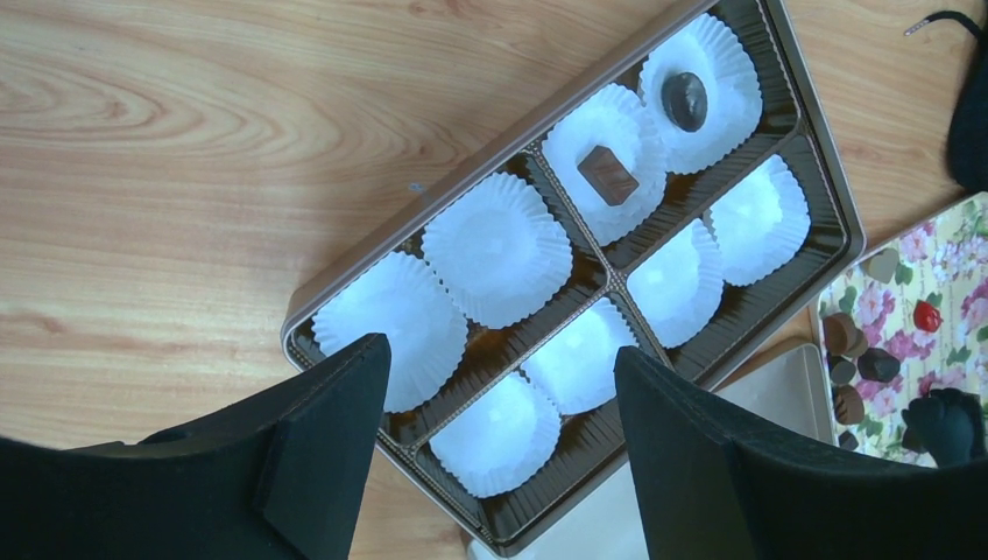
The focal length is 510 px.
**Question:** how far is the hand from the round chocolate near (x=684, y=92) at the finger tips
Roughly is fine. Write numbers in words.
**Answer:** Two hundred thirty-six millimetres.

